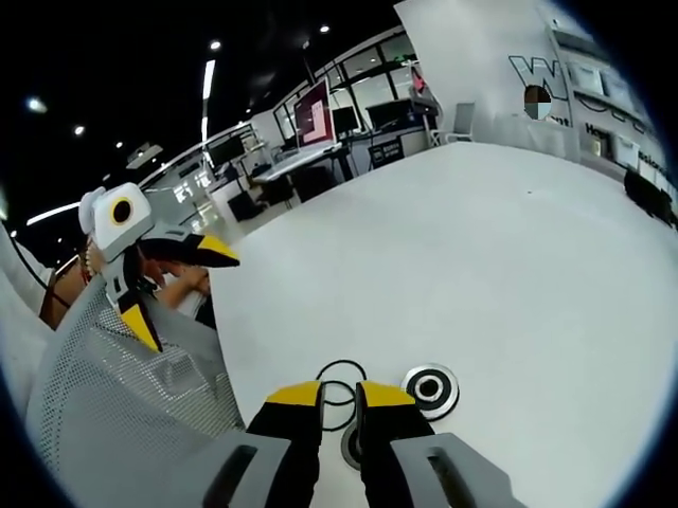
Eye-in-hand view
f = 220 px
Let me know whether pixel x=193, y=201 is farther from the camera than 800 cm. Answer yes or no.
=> No
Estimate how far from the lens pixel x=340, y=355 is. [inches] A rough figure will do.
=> The depth is 8 in.
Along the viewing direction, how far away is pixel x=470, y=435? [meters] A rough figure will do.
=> 0.10 m or so.
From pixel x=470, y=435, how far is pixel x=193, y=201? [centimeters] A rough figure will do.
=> That's roughly 520 cm.
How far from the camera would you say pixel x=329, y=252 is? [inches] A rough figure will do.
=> 13 in, roughly.
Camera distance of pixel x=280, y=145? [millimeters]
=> It's 4362 mm away.
